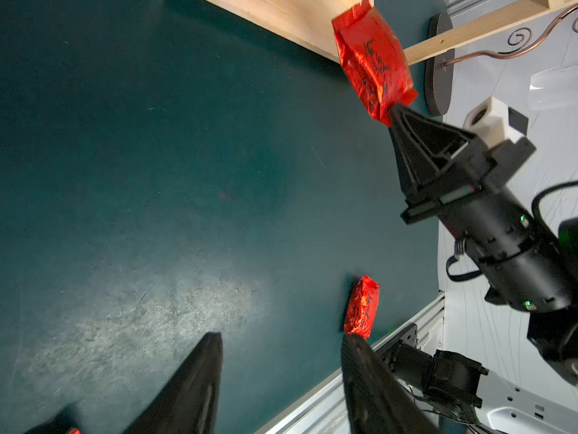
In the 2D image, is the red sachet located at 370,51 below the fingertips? no
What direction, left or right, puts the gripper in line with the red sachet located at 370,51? right
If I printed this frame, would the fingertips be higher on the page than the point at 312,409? yes
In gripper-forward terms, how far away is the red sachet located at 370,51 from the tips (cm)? 18.8 centimeters
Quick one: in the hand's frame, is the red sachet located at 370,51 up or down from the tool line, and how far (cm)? up by 10.7 centimeters
